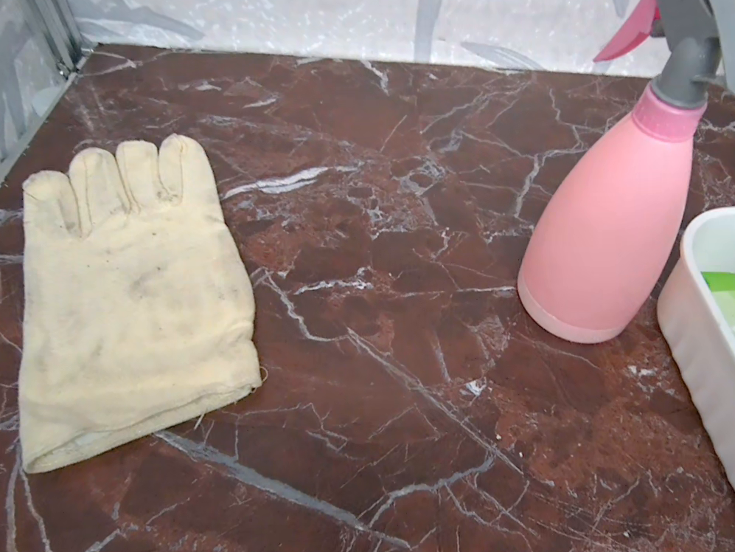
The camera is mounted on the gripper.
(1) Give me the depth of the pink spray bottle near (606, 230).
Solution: 27.5 centimeters
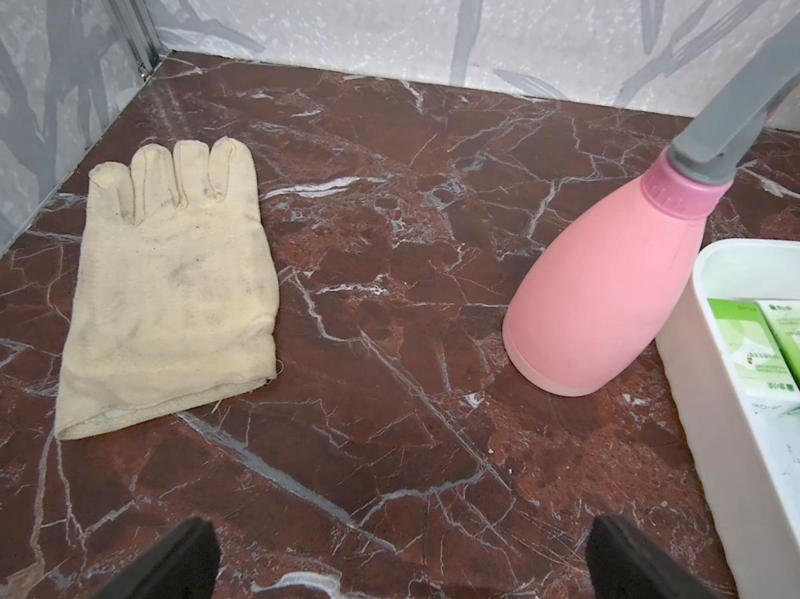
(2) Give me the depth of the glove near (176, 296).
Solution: 28.5 centimeters
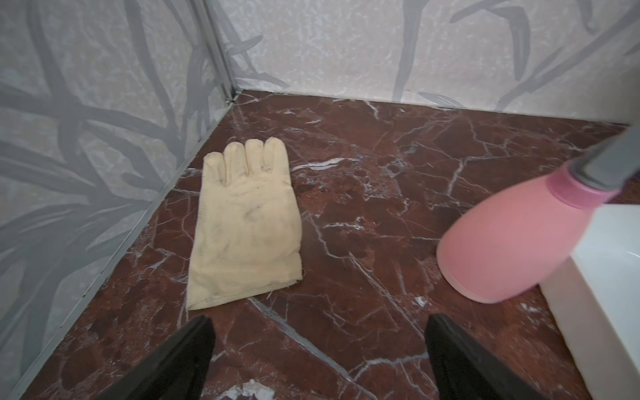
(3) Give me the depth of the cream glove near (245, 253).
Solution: 27.8 centimeters
